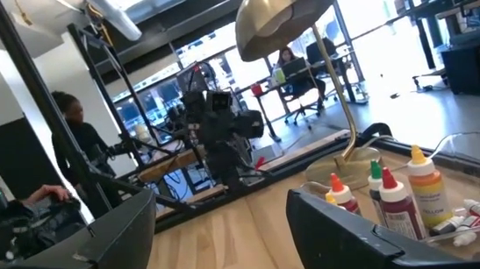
[request] Quick question, how long is the bottle at (425, 176)?
[a] 3.9 cm
[b] 10.6 cm
[c] 2.3 cm
[d] 6.4 cm
[reply] [b] 10.6 cm
[request] Camera-to-bottle at (425, 176) range?
[a] 98.8 cm
[b] 36.6 cm
[c] 60.1 cm
[reply] [b] 36.6 cm
